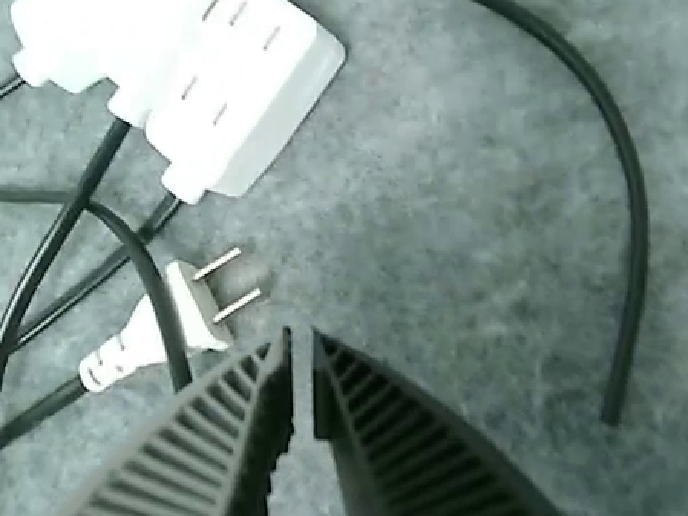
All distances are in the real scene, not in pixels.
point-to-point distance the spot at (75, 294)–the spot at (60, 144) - 4 cm.
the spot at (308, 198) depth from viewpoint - 15 cm.
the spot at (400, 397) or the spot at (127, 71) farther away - The spot at (127, 71).
